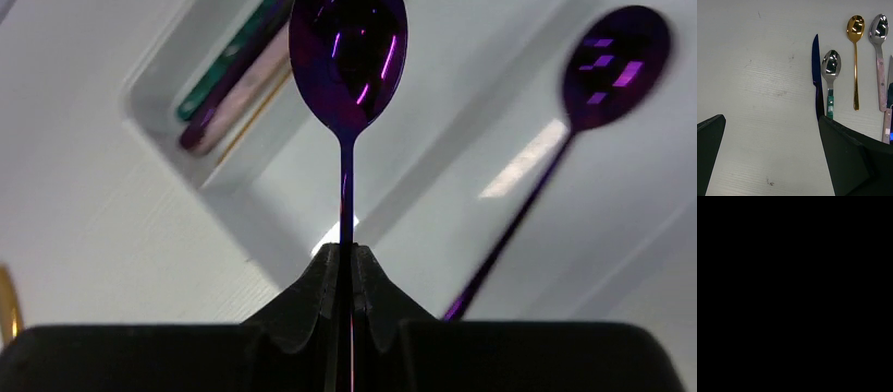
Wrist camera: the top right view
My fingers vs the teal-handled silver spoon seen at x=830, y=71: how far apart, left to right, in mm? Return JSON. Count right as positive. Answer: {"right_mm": 115}
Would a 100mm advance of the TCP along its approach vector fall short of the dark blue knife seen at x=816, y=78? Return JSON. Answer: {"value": true}
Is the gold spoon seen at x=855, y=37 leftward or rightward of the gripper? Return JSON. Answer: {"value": "right"}
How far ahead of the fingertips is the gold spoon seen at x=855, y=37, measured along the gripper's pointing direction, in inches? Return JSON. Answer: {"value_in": 9.8}
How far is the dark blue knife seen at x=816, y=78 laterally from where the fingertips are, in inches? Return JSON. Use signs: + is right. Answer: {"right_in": 3.5}
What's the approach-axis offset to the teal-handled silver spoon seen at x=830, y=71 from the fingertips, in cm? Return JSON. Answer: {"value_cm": 17.6}
